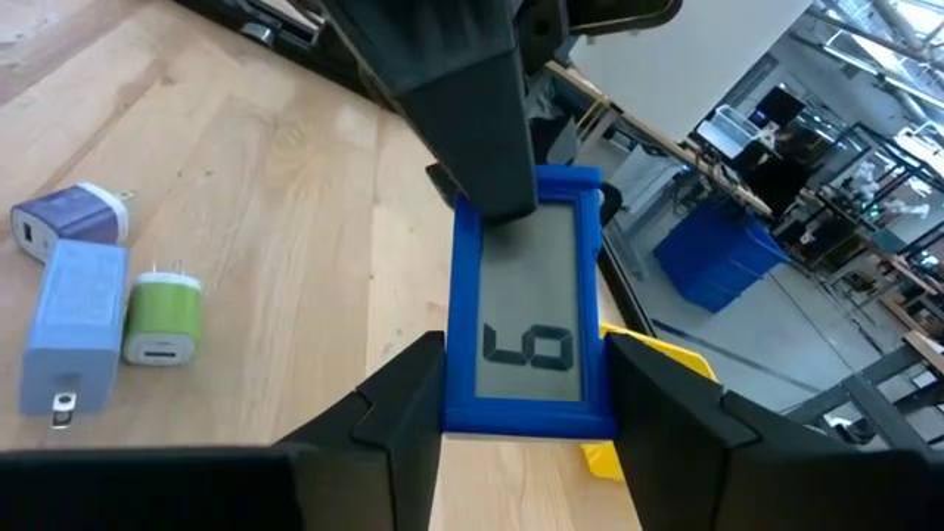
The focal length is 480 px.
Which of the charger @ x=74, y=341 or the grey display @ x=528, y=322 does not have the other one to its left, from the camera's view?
The charger.
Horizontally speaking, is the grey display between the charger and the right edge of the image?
Yes.
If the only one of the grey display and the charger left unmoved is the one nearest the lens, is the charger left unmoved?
No.
